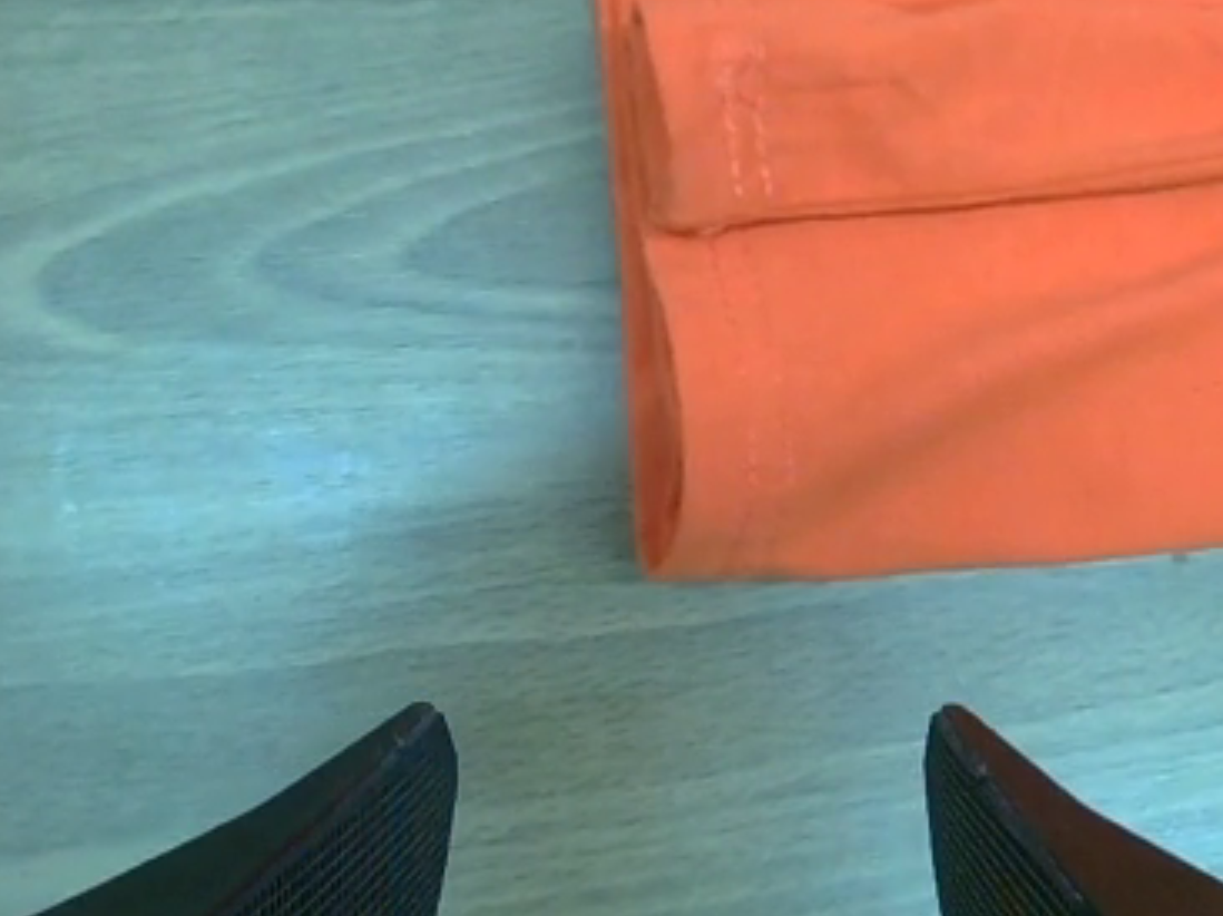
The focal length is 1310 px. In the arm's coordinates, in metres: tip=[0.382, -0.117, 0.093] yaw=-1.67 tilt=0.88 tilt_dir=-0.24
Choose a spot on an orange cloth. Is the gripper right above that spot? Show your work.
Orange cloth: pixel (1147, 152)
Where the gripper would land: (623, 676)
Error right in the picture ≈ 0.089 m
Error up in the picture ≈ 0.090 m
Picture right, in the arm's axes = (cos(yaw), sin(yaw)) = (cos(-1.67), sin(-1.67)) = (-0.099, -0.995)
Picture up, in the arm's axes = (-sin(yaw), cos(yaw)) = (0.995, -0.099)
Move = error right × picture right + error up × picture up = 0.089 × (-0.099, -0.995) + 0.090 × (0.995, -0.099) = (0.081, -0.097) m
New position = tip + move = (0.382, -0.117) + (0.081, -0.097) = (0.463, -0.214) m
Length of the move = √(0.081² + (-0.097)²) = 0.126 m
Lined up (within 0.02 m)? 0.126 ≥ 0.02, so no
